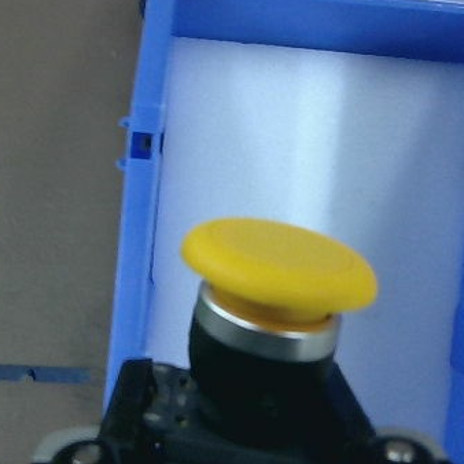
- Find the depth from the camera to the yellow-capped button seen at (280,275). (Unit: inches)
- Roughly 5.4 in.
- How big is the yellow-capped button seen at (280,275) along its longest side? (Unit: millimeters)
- My estimate is 44 mm.
